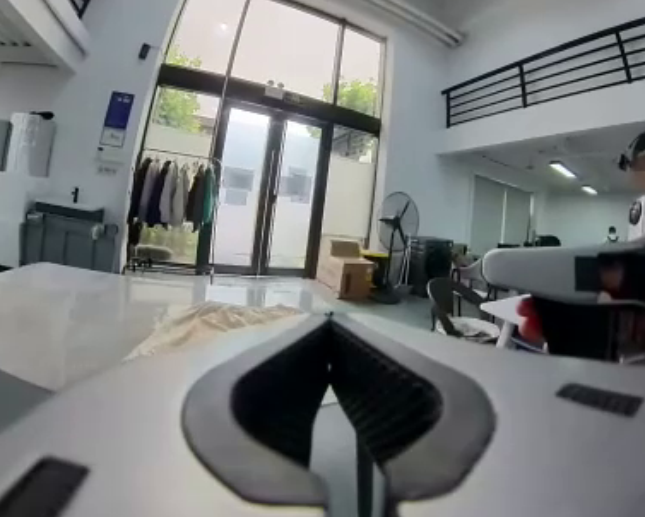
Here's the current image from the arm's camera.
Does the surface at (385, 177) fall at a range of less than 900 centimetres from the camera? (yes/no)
yes
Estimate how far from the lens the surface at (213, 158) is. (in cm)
The depth is 289.0 centimetres.
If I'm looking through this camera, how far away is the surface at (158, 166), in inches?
Its depth is about 95.8 inches.
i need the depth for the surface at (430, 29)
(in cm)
Looks like 321.7 centimetres.
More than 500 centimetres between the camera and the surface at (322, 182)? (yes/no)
no
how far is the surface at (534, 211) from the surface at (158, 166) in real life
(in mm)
Looks like 8323 millimetres.
